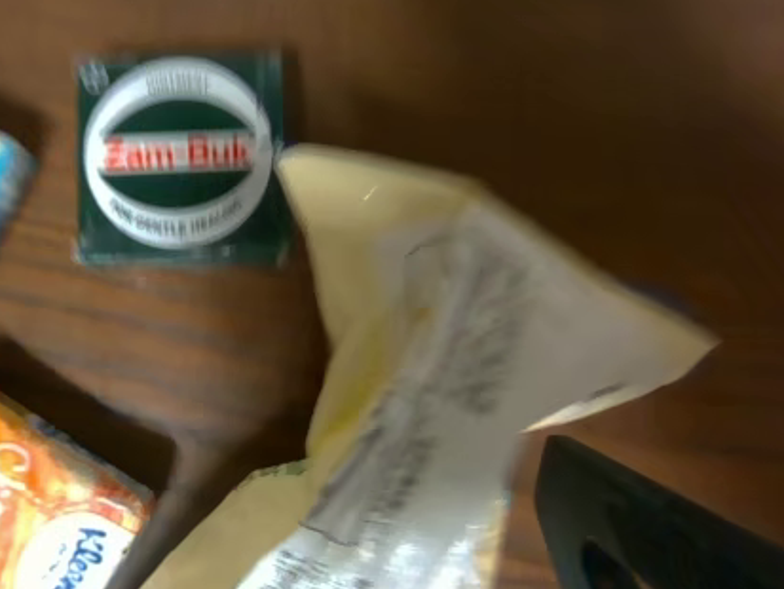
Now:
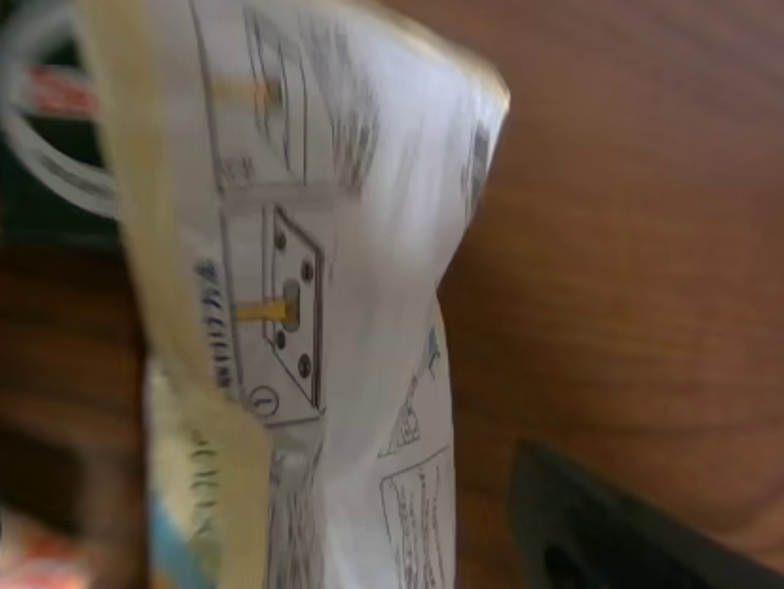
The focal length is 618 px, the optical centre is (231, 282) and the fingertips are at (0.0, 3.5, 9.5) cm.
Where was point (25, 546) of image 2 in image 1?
[98, 485]
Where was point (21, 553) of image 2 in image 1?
[93, 490]
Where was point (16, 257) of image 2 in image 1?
[118, 277]
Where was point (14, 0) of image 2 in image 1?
[97, 94]
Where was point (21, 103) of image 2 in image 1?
[101, 167]
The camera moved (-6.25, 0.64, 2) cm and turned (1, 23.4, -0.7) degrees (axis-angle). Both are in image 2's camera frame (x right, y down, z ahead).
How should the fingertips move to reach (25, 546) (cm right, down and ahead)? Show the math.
Match in image 1: (98, 485)
Lens distortion: small
Corrected for the turn = (98, 485) rotated by (-1, -23.4, 0.7) degrees = (-216, 536)
Disparity in x = -216 - 25 = -241 px
Pixels from centre = -216 - 231 = -447 px
Depth = (focal length × move right - pixels from centre × move ahead) / disparity = (618 × (-6.25) - (-447) × 2) / (-241) = (-3862.5 - (-894)) / (-241) = -2968.5 / (-241) = 12.3 cm
Right of the camera = (x - centre x) × depth / focal length = (25 - 231) × 12.3 / 618 = -4.1 cm
Down from the camera = (y - centre y) × depth / focal length = (546 - 282) × 12.3 / 618 = 5.3 cm
Offset = (right, down, depth) - fingertips = (-4.1, 5.3, 12.3) - (0.0, 3.5, 9.5) = (-4.1, 1.8, 2.8) cm
Would the fingertips close on that exact spot? no
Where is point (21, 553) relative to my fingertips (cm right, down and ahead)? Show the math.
Match in image 1: (93, 490)
Lens distortion: small
Corrected for the turn = (93, 490) rotated by (-1, -23.4, 0.7) degrees = (-224, 543)
Disparity in x = -224 - 21 = -245 px
Pixels from centre = -224 - 231 = -455 px
Depth = (focal length × move right - pixels from centre × move ahead) / disparity = (618 × (-6.25) - (-455) × 2) / (-245) = (-3862.5 - (-910)) / (-245) = -2952.5 / (-245) = 12.1 cm
Right of the camera = (x - centre x) × depth / focal length = (21 - 231) × 12.1 / 618 = -4.1 cm
Down from the camera = (y - centre y) × depth / focal length = (553 - 282) × 12.1 / 618 = 5.3 cm
Offset = (right, down, depth) - fingertips = (-4.1, 5.3, 12.1) - (0.0, 3.5, 9.5) = (-4.1, 1.8, 2.6) cm
Would the fingertips close on that exact spot? no
